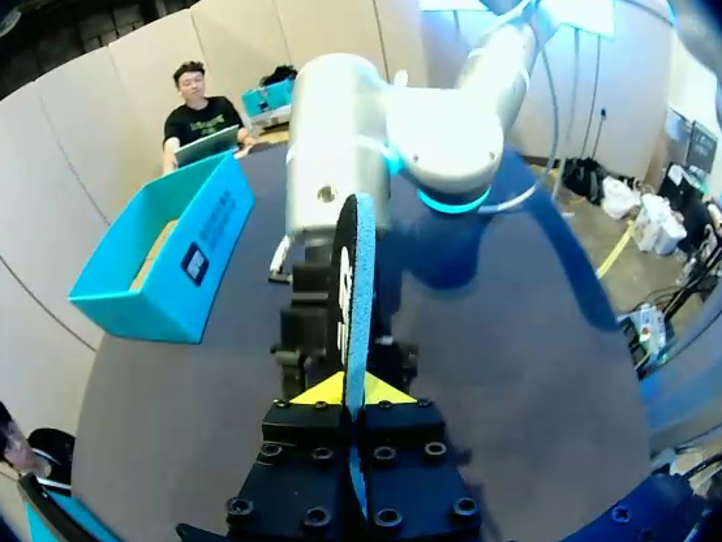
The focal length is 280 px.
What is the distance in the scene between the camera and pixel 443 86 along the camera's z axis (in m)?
1.540

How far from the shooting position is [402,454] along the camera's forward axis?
2.71 inches

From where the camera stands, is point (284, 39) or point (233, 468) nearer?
point (233, 468)

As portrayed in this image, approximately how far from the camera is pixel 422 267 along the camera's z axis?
398mm

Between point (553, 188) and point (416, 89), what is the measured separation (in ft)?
6.636

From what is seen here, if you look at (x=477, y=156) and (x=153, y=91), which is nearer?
(x=477, y=156)

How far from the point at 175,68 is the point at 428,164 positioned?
2.511 m

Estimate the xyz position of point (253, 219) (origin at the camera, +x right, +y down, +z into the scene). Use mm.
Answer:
(-230, -110, 552)

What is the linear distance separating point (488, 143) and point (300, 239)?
0.177 m

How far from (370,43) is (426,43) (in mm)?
382

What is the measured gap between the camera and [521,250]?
38.6cm

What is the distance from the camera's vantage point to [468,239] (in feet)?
1.374

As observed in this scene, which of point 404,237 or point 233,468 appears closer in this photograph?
point 233,468

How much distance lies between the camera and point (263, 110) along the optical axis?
140.0 cm

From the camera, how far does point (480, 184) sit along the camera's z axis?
0.217m

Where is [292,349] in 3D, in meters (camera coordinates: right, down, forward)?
(-0.064, 0.074, 0.245)

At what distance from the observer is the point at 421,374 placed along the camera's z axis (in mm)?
299
